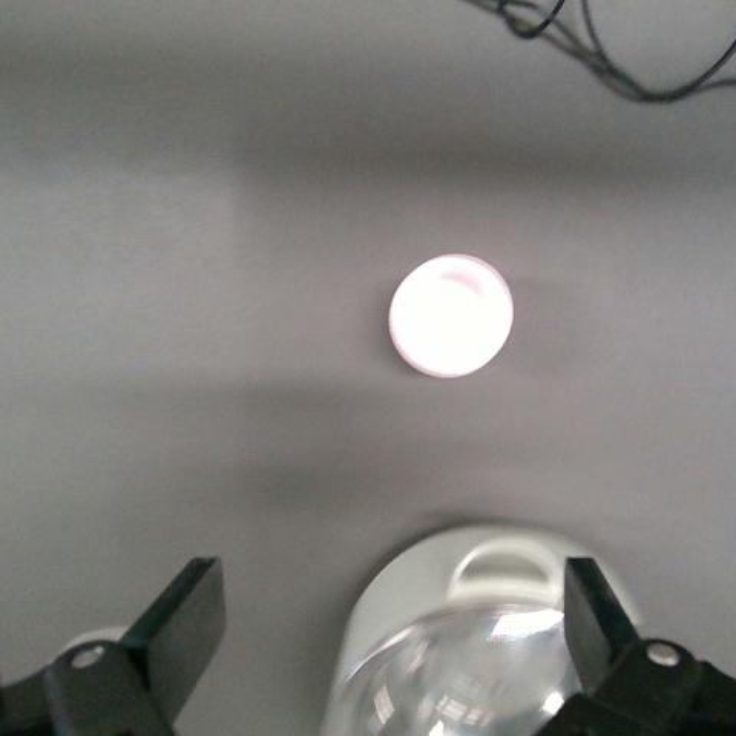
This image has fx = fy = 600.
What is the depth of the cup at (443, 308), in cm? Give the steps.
True size: about 8.9 cm
Edge pixels: (409, 274), (492, 357)
Size in the image = sqrt((492 - 409)^2 + (357 - 274)^2) = 117 px
Depth = focal length * true size / size in the image = 600 * 8.9 / 117 = 45.6 cm
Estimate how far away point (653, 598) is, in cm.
50.4
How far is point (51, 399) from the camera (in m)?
0.501
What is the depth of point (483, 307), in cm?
44.9
